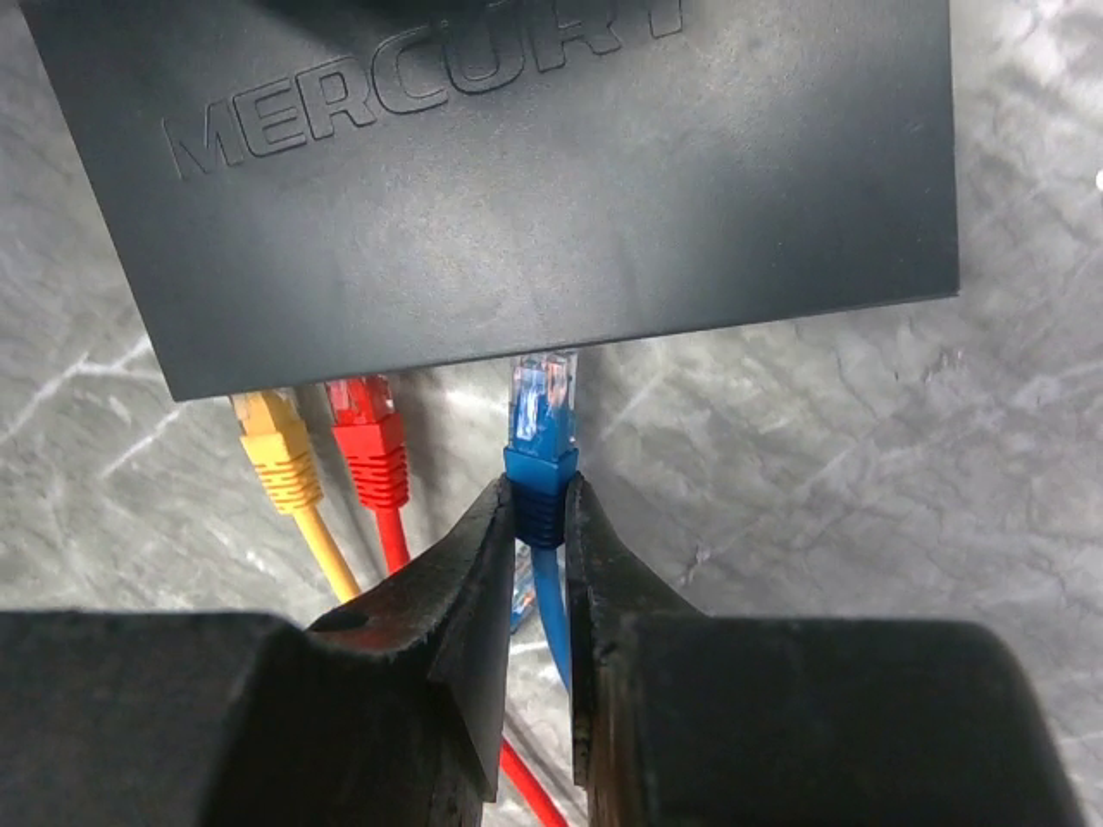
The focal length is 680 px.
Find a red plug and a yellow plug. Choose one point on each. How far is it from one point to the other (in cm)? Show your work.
Red plug: pixel (369, 435), depth: about 14.9 cm
Yellow plug: pixel (273, 429), depth: about 15.8 cm
Difference across the image: about 2.5 cm
Depth difference = 15.8 - 14.9 = 0.9 cm
Total distance = sqrt(difference across the image^2 + depth difference^2) = sqrt(2.5^2 + 0.9^2) = 2.7 cm
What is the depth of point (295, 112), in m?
0.121
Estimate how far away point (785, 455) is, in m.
0.140
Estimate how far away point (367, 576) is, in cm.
19.2
